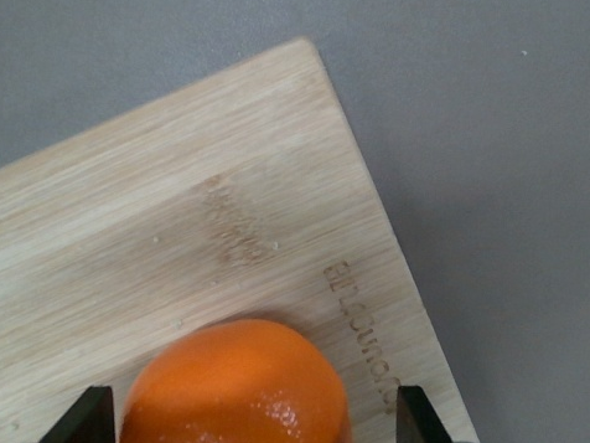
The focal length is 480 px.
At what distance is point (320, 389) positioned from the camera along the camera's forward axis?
0.504 ft

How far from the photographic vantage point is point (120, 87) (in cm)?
18.6

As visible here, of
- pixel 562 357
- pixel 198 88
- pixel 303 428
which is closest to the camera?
pixel 303 428

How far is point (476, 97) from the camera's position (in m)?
0.196

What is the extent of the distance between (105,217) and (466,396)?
0.553 feet

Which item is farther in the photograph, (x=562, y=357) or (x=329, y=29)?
(x=562, y=357)

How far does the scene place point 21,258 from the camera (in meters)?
0.179

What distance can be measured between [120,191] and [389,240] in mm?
103

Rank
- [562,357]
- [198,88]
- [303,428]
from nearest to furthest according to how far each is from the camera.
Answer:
[303,428], [198,88], [562,357]

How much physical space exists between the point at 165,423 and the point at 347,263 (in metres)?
0.085

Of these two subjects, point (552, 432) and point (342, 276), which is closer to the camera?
point (342, 276)

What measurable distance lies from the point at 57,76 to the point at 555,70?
0.200 meters

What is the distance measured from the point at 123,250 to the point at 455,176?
0.136 metres

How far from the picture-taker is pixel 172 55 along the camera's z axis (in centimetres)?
18.6

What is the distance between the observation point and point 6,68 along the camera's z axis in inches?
7.16

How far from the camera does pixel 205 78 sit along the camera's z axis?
0.175m

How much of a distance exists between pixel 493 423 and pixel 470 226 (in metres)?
0.089

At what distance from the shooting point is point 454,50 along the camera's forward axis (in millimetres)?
193

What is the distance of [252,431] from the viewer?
0.139 m

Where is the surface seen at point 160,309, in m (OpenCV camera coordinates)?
(-0.052, 0.034, 0.184)

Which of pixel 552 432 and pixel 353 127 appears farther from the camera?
pixel 552 432

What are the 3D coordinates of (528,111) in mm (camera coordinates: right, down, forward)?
(96, -46, 198)

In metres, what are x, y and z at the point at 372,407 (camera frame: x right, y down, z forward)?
(0.031, 0.075, 0.195)
